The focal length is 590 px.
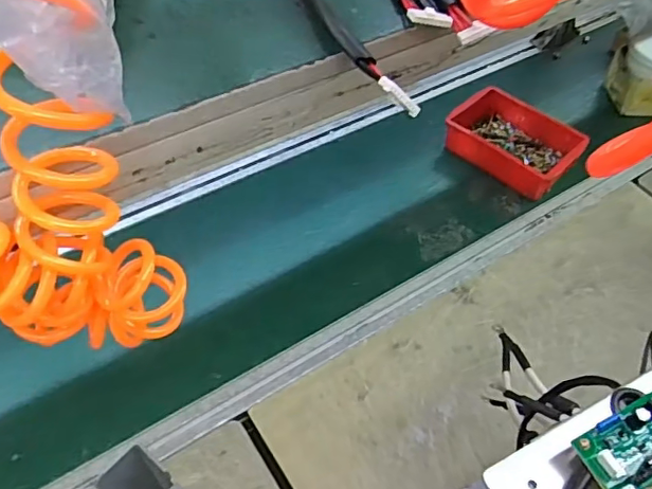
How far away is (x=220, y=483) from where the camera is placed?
0.634 meters

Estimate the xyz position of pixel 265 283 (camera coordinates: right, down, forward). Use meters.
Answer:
(-0.082, 0.053, 0.811)

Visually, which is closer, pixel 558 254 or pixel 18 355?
pixel 18 355

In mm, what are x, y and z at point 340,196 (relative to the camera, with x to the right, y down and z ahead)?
(22, -72, 881)

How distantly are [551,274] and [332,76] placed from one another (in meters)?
0.500

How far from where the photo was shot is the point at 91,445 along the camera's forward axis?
2.214 feet

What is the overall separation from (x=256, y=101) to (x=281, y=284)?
1.309 feet

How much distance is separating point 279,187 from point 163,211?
0.175m

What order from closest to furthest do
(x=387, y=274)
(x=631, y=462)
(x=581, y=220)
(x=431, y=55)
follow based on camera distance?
(x=631, y=462) → (x=431, y=55) → (x=387, y=274) → (x=581, y=220)

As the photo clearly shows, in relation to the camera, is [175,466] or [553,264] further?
[553,264]

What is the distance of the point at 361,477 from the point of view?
64.8cm

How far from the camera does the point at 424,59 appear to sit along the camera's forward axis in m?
0.520

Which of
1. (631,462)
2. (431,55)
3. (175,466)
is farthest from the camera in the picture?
(175,466)

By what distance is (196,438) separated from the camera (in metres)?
0.679

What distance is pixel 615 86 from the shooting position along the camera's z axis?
1.062 metres

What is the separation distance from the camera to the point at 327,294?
78.7 cm

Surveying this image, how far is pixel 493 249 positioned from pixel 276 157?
14.98 inches

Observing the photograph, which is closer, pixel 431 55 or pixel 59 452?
pixel 431 55

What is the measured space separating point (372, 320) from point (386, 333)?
1.05 inches

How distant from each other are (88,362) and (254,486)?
271mm

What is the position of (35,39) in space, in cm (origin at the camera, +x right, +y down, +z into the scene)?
(-13.9, -9.8, 29.4)

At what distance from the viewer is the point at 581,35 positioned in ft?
3.846

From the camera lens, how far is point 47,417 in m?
0.688
